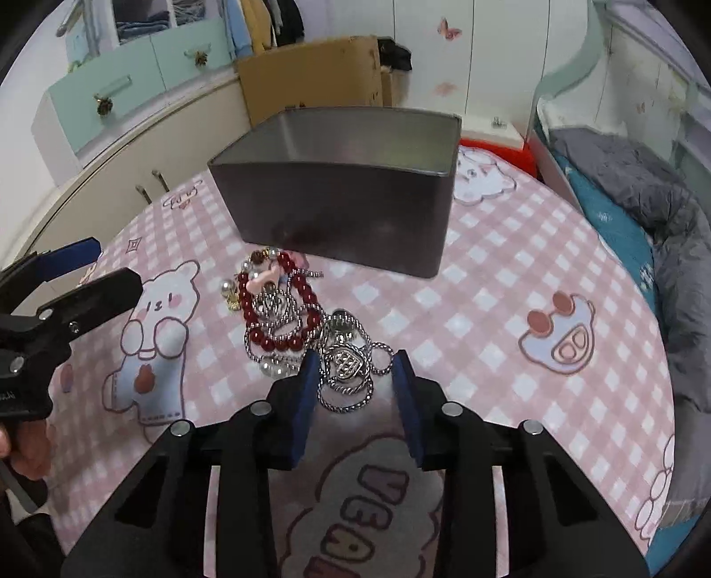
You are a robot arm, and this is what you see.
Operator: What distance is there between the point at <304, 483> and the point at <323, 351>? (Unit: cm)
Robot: 6.5 cm
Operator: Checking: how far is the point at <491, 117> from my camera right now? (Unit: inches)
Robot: 44.9 in
